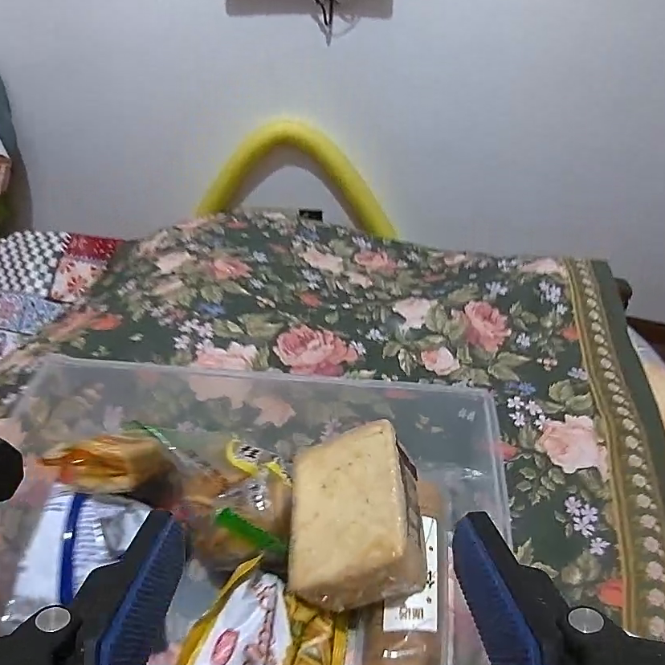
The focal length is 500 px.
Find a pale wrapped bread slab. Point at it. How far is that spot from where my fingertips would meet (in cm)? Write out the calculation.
Where the fingertips would meet: at (319, 538), depth ≈ 12.9 cm
Pale wrapped bread slab: at (351, 518), depth ≈ 20.6 cm
Ahead = object depth − fingertip depth = 20.6 − 12.9 = 7.7 cm
Right of the fingertips ≈ 1.4 cm
Down from the fingertips ≈ 1.3 cm
Straight-line distance = √(ahead² + right² + down²) = √(7.7² + 1.4² + 1.3²) = 7.9 cm
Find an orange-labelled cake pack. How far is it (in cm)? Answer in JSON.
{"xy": [114, 462], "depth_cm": 21.9}
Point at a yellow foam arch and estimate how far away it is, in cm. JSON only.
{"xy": [290, 136], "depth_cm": 116.9}
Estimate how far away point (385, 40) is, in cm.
97.6
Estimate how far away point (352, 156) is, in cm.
120.6
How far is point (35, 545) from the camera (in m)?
0.21
